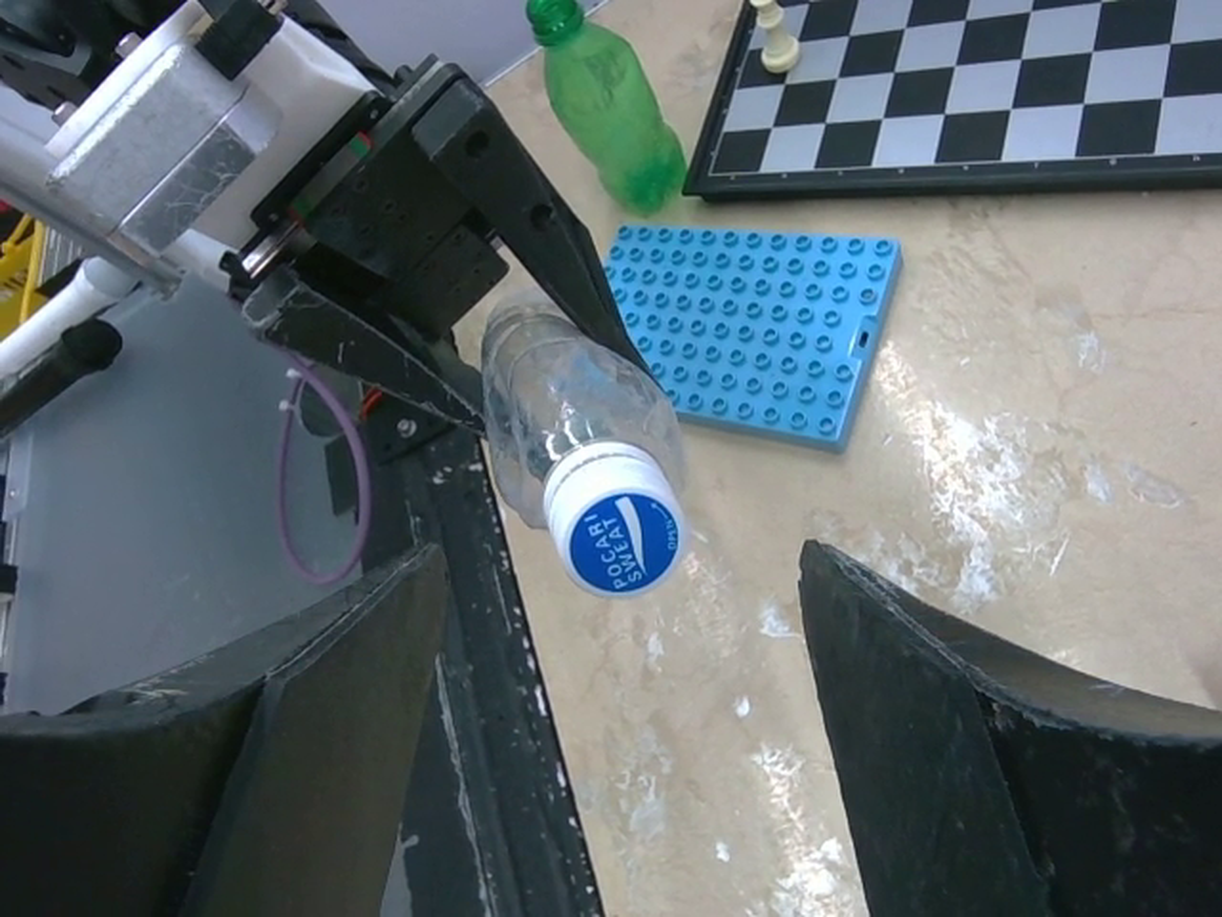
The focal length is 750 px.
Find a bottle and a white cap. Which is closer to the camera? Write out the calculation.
Bottle: at (604, 104), depth ≈ 44.9 cm
White cap: at (613, 511), depth ≈ 16.1 cm
Compare the depths: 16.1 < 44.9
Closer to the camera: white cap
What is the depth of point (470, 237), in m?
0.257
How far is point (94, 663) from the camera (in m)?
0.609
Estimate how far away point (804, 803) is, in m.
0.359
